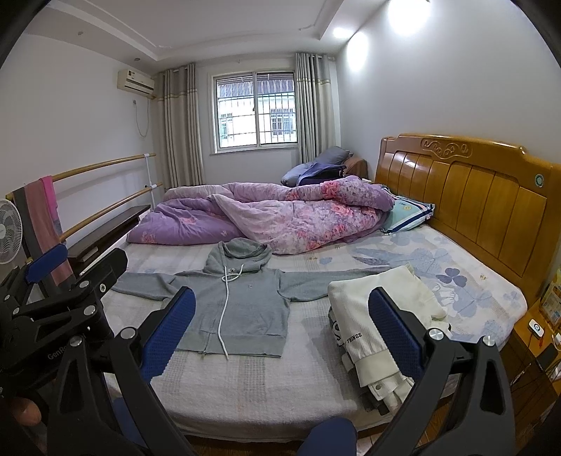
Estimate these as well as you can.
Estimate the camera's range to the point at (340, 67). approximately 2.53m
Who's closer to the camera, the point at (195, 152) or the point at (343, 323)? the point at (343, 323)
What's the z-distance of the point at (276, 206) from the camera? approximately 1.12m
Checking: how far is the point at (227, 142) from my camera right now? approximately 3.26m
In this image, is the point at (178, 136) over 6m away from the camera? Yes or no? no
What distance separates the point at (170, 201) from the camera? approximately 1.54m
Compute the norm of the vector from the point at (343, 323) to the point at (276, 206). approximately 0.77m
